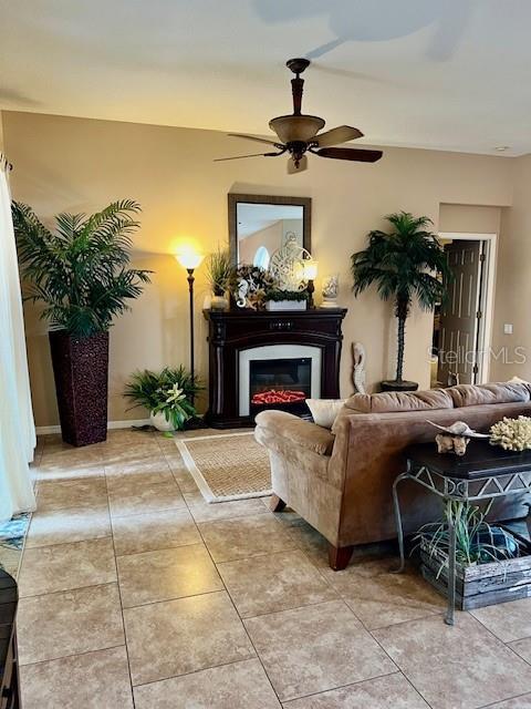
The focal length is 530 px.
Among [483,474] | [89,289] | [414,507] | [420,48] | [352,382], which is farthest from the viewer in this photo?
[352,382]

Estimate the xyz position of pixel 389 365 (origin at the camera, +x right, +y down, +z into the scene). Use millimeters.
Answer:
(1509, 127, 6453)

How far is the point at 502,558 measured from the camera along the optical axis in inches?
105

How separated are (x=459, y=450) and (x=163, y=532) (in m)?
1.82

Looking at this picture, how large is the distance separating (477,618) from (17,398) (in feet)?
10.3

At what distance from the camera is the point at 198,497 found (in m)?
3.76

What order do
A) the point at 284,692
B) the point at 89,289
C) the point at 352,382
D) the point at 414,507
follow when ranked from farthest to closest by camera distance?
1. the point at 352,382
2. the point at 89,289
3. the point at 414,507
4. the point at 284,692

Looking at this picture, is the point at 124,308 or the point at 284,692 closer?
the point at 284,692

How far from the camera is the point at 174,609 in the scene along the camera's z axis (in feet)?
8.17

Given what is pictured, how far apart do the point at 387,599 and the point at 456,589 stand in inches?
12.8

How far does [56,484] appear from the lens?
3994 millimetres

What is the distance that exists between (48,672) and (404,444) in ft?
6.09

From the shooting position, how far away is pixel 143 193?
211 inches

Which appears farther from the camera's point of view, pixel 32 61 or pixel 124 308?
pixel 124 308

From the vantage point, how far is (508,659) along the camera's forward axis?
2166 millimetres

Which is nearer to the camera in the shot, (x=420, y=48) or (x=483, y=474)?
(x=483, y=474)

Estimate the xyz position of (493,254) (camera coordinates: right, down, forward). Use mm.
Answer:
(2957, -1296, 6891)

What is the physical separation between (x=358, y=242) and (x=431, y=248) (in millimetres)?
817

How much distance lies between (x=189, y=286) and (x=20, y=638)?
3772 mm

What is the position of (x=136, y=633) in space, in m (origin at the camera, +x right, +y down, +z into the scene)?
(-0.56, 1.21, 2.32)

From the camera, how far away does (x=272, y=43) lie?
10.9ft

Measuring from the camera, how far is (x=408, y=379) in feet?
21.7

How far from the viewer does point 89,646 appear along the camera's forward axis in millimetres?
2236
